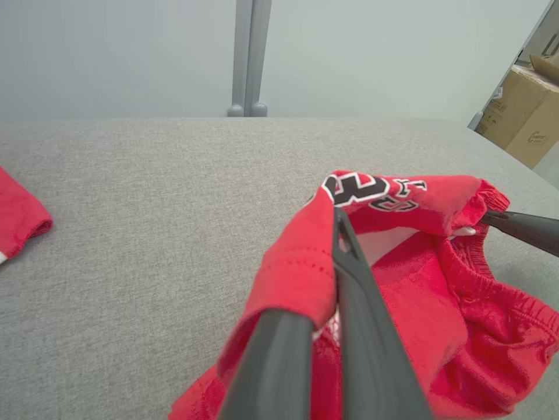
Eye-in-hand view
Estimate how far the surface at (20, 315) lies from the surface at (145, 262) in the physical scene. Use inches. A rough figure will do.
~3 in
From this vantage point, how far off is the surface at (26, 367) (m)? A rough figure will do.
~0.15 m
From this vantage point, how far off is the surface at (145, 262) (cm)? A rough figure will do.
~20 cm
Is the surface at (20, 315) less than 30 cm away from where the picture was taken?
yes
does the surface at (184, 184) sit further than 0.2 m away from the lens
yes
